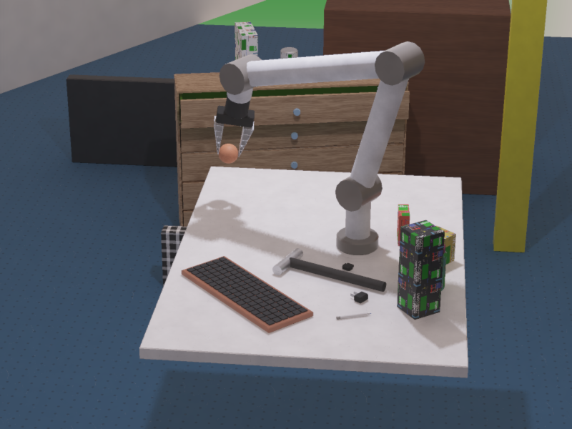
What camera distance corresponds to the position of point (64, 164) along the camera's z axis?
5879 mm

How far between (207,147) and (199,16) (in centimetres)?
285.8

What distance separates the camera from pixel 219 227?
11.503ft

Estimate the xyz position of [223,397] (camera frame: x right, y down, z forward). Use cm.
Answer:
(-19.8, 57.8, 419.6)

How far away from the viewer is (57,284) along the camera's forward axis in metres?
4.865

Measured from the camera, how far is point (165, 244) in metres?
4.776

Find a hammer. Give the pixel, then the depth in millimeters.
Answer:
(325,271), 3243 millimeters

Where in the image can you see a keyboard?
(247, 294)

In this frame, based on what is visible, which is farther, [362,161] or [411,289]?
[362,161]

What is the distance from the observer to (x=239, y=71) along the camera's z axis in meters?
3.330

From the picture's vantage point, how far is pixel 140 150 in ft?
19.132

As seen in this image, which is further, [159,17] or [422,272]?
[159,17]

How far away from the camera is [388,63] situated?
3.095 meters

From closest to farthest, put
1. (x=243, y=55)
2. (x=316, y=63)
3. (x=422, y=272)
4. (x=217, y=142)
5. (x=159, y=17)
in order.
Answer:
1. (x=422, y=272)
2. (x=316, y=63)
3. (x=217, y=142)
4. (x=243, y=55)
5. (x=159, y=17)

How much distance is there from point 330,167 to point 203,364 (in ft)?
3.683

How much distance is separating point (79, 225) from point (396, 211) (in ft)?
6.740

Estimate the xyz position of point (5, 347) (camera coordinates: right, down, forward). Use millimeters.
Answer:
(-945, 447, 4466)

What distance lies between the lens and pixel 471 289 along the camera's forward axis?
15.884ft

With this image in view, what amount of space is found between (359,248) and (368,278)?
0.551 ft
